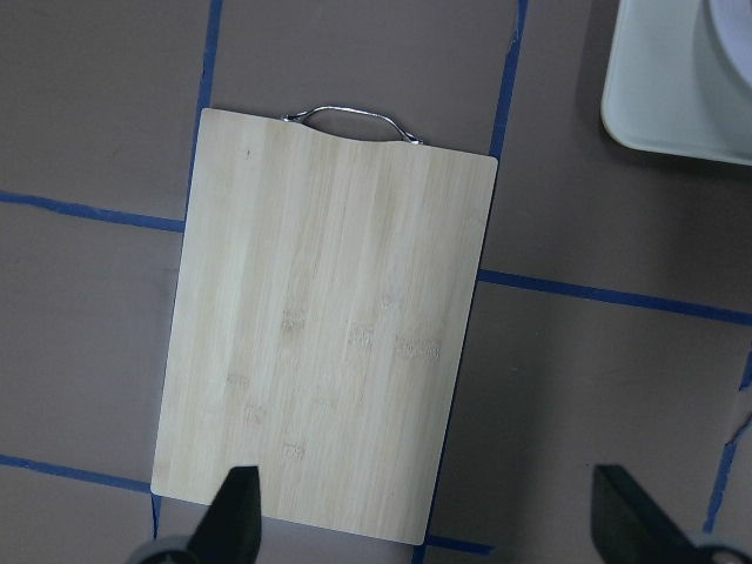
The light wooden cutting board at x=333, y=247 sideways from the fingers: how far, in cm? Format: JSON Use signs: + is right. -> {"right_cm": -5}
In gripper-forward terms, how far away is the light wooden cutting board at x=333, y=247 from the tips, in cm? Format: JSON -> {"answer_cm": 30}
